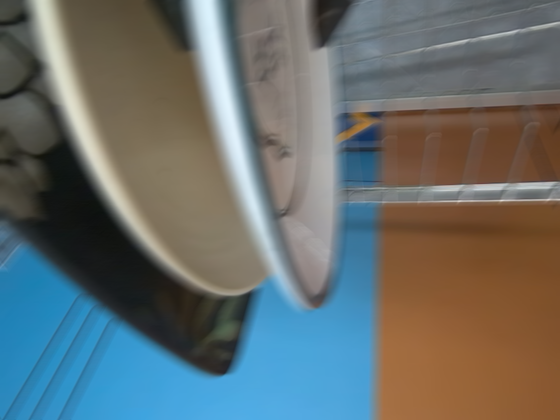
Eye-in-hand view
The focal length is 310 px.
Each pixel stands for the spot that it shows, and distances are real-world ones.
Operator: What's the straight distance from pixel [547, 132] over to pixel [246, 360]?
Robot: Approx. 510 mm
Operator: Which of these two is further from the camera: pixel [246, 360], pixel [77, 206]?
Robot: Pixel [246, 360]
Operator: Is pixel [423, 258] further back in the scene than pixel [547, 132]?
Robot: No
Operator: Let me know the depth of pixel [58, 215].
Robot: Approx. 86 mm
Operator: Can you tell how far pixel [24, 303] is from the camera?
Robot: Approx. 430 mm
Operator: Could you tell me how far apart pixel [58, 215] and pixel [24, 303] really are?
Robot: Approx. 483 mm
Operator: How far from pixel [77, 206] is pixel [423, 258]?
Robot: Approx. 379 mm
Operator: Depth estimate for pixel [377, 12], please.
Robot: Approx. 446 mm
